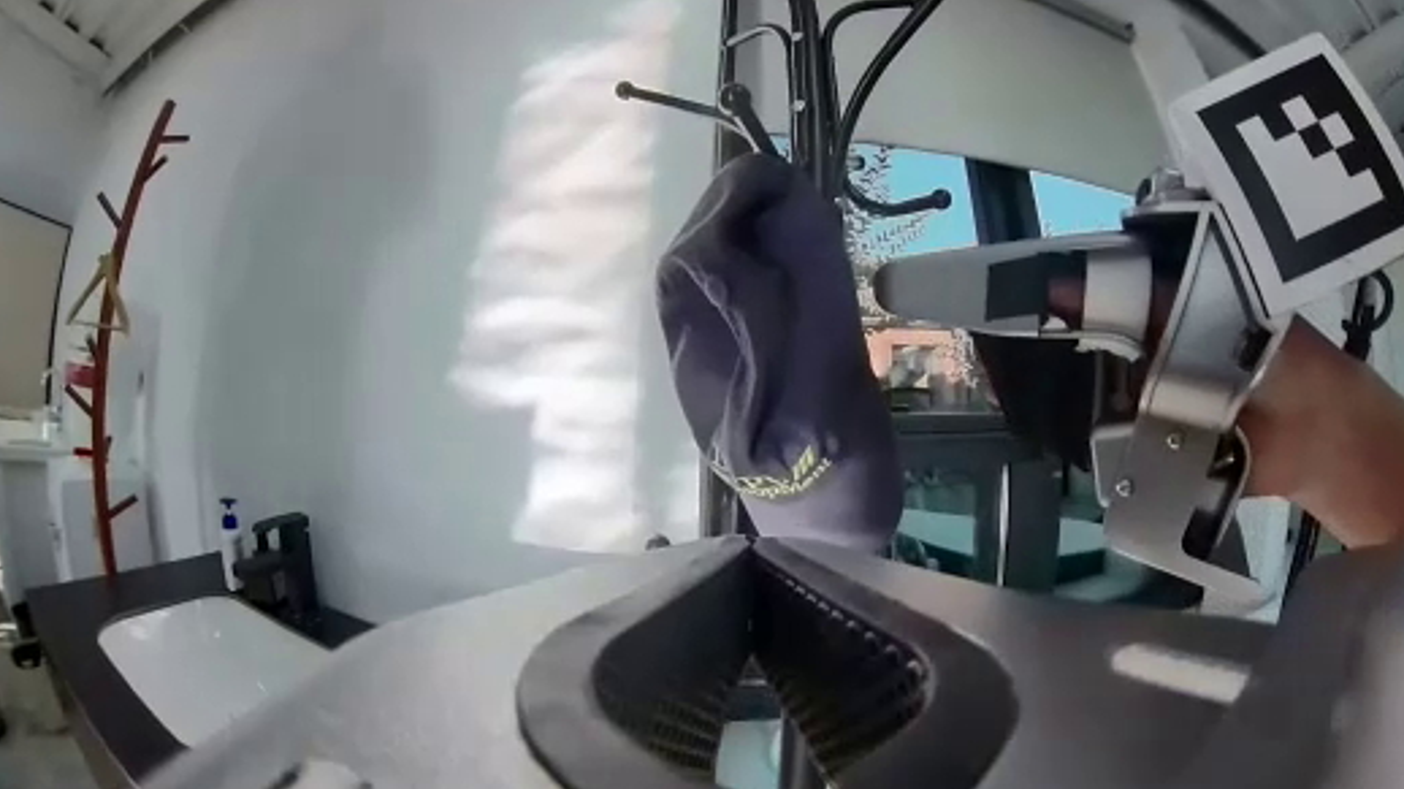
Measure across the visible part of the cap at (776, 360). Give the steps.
Physical size ≈ 11.0 cm
Edges: (675, 387), (862, 339)
Apparent size = √((862 − 675)² + (387 − 339)²) = 193 px
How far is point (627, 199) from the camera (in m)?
0.58
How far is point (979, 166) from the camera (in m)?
0.93
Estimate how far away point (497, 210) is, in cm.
57.1
